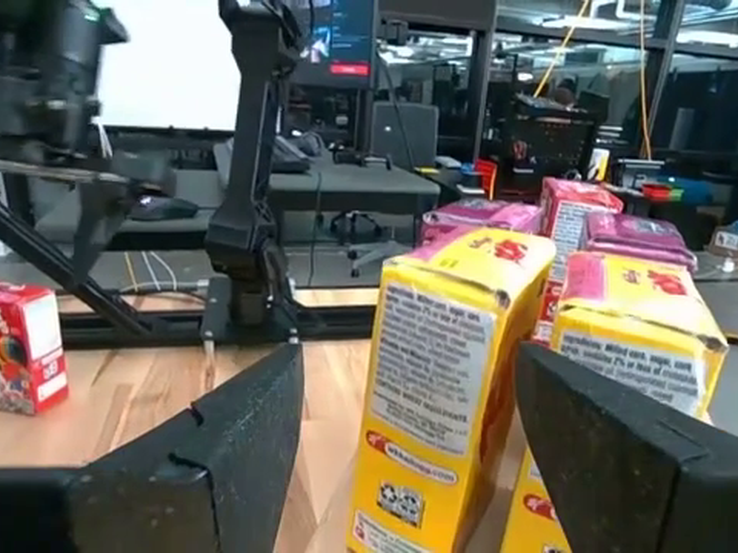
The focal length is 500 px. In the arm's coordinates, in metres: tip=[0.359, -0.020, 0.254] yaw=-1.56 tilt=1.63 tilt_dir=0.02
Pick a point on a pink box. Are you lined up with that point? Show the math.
Pink box: pixel (472, 212)
Going straight down, the gripper lands: below the image
Offset right in the image ≈ 0.039 m
Offset up in the image ≈ 0.144 m
Image right, in the arm's axes = (cos(yaw), sin(yaw)) = (cos(-1.56), sin(-1.56)) = (0.011, -1.000)
Image up, in the arm's axes = (-sin(yaw), cos(yaw)) = (1.000, 0.011)
Move = offset right × image right + offset up × image up = 0.039 × (0.011, -1.000) + 0.144 × (1.000, 0.011) = (0.144, -0.037) m
Goal = tip + move = (0.359, -0.020) + (0.144, -0.037) = (0.503, -0.057) m
Length of the move = √(0.144² + (-0.037)²) = 0.149 m
Lined up (within 0.02 m)? 0.149 ≥ 0.02, so no
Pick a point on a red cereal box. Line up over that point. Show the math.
Red cereal box: pixel (571, 198)
Going straight down, the gripper lands: below the image
Offset right in the image ≈ 0.124 m
Offset up in the image ≈ 0.234 m
Image right, in the arm's axes = (cos(yaw), sin(yaw)) = (cos(-1.56), sin(-1.56)) = (0.011, -1.000)
Image up, in the arm's axes = (-sin(yaw), cos(yaw)) = (1.000, 0.011)
Move = offset right × image right + offset up × image up = 0.124 × (0.011, -1.000) + 0.234 × (1.000, 0.011) = (0.235, -0.121) m
Goal = tip + move = (0.359, -0.020) + (0.235, -0.121) = (0.594, -0.141) m
Length of the move = √(0.235² + (-0.121)²) = 0.264 m
Lined up before the move (within 0.02 m)? 0.264 ≥ 0.02, so no
